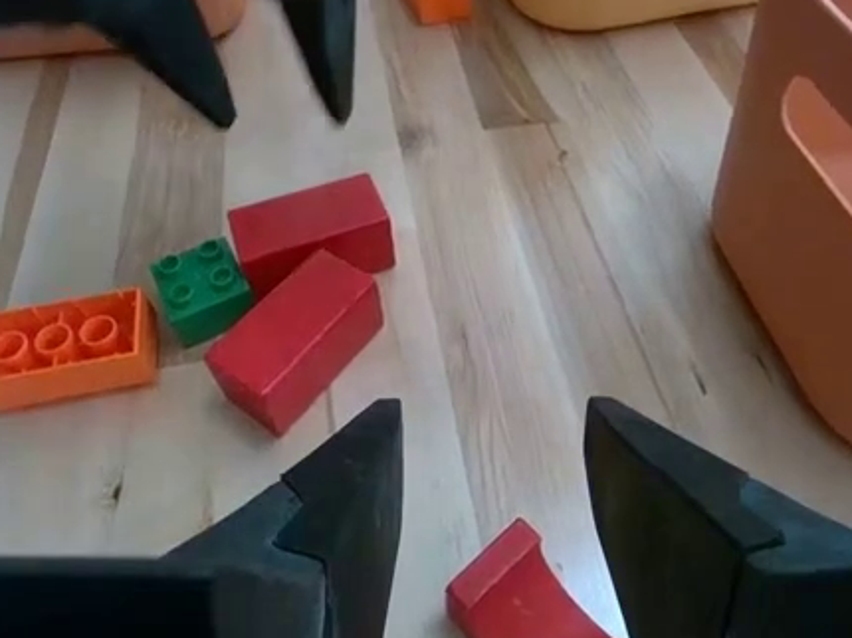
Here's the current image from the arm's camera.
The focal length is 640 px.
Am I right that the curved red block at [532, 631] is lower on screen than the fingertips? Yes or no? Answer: Yes.
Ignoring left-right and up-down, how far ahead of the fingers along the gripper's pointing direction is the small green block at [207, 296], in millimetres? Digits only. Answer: 137
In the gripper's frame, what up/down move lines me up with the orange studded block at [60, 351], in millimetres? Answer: down 35
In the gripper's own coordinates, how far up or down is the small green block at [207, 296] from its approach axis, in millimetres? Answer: down 22
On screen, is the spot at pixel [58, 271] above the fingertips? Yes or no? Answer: Yes.
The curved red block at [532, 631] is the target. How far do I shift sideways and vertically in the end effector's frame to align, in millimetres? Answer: right 20, down 92
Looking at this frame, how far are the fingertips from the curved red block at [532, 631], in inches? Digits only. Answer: 4.1
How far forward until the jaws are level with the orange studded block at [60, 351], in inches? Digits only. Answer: 4.5
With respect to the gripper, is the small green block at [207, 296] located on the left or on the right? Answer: left
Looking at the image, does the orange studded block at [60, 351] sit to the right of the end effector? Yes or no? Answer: No.
